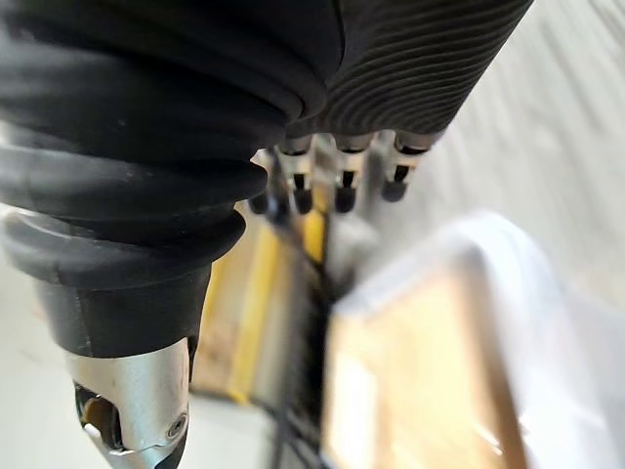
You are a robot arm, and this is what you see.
The scene depth at the spot at pixel (26, 25) is 37 mm.
The spot at pixel (409, 161) lies at a distance from the spot at pixel (296, 93) of about 93 mm.
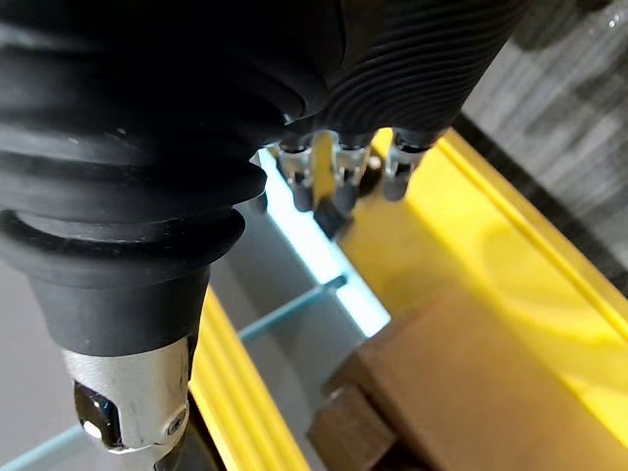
The scene depth at the spot at pixel (122, 417) is 66 mm.
The spot at pixel (122, 417) lies at a distance from the spot at pixel (22, 233) of about 45 mm.
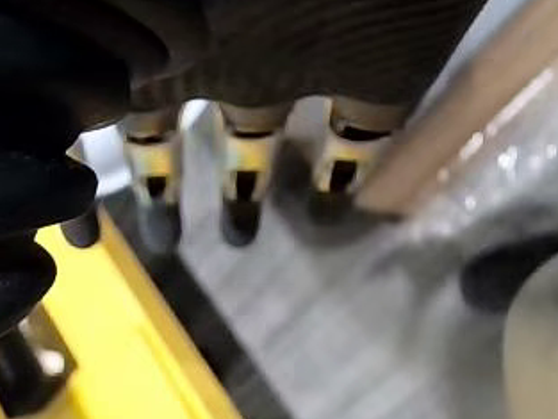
The scene depth at the spot at pixel (289, 378) is 661 mm.
The spot at pixel (97, 118) lies at a distance from the spot at pixel (275, 362) of about 639 mm.
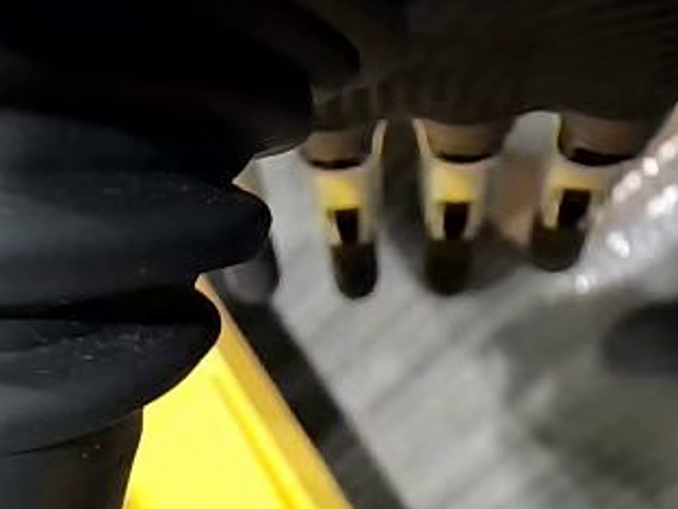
The scene depth at the spot at pixel (445, 425) is 618 mm.
The spot at pixel (291, 115) lies at a distance from the spot at pixel (453, 3) of about 30 mm.
